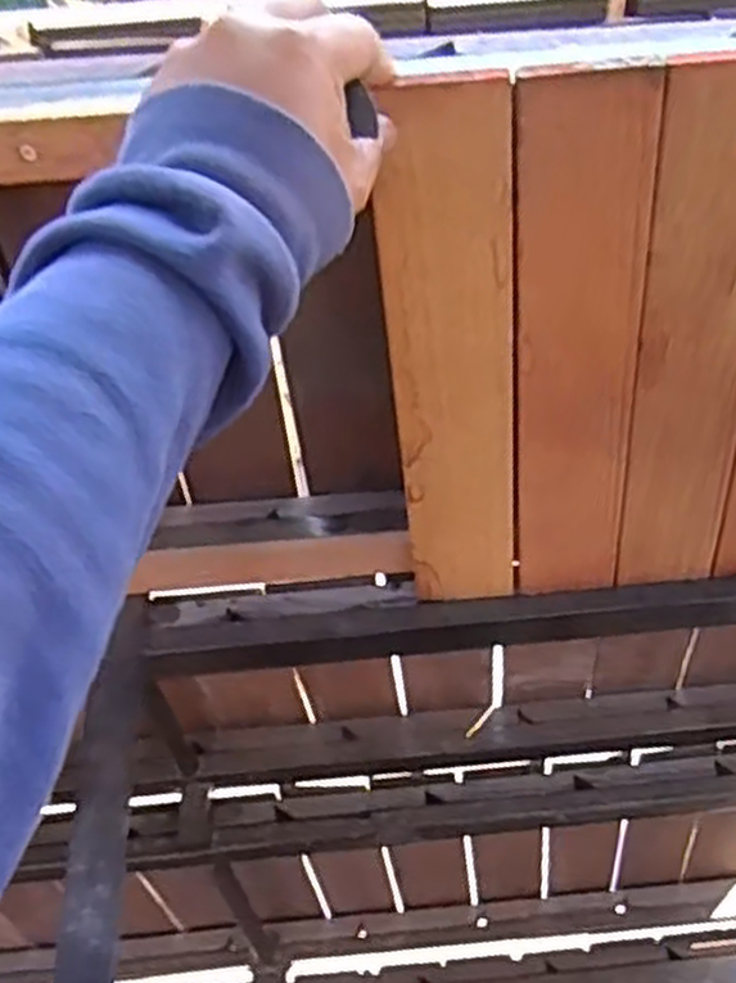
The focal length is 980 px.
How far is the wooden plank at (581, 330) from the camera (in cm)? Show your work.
Edges: (587, 71), (587, 586)
Actual size ~ 28.9 cm
Apparent size = 586 - 71 = 515 px
Depth = focal length * actual size / apparent size = 980 * 28.9 / 515 = 55.0 cm
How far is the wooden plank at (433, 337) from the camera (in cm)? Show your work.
Edges: (443, 84), (443, 600)
Actual size ~ 28.8 cm
Apparent size = 600 - 84 = 516 px
Depth = focal length * actual size / apparent size = 980 * 28.8 / 516 = 54.7 cm
